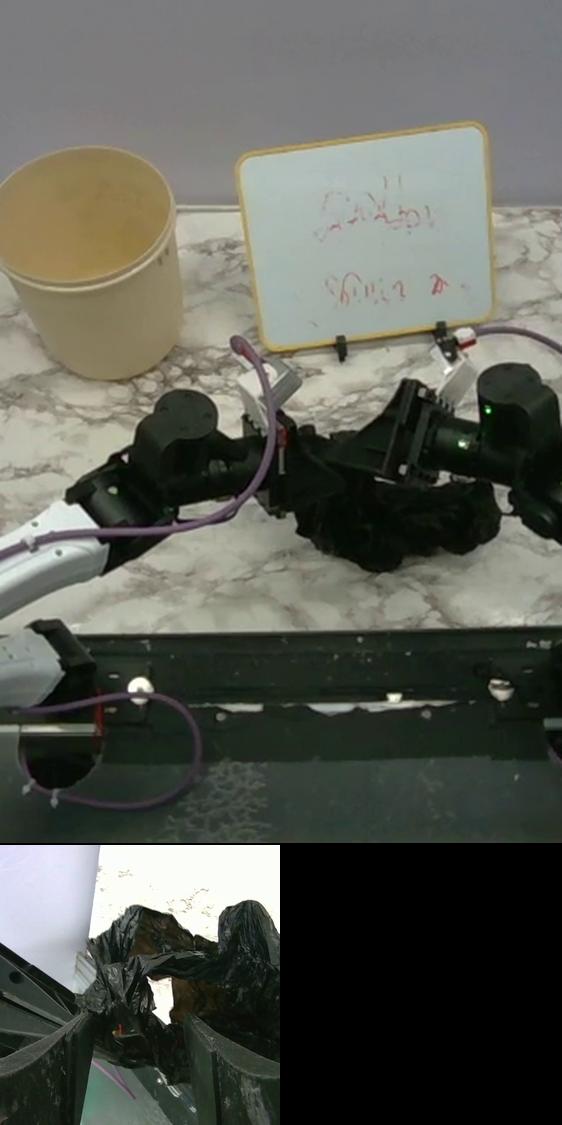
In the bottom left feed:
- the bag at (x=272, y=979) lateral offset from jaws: right: 8.9 cm
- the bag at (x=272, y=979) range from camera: 16.9 cm
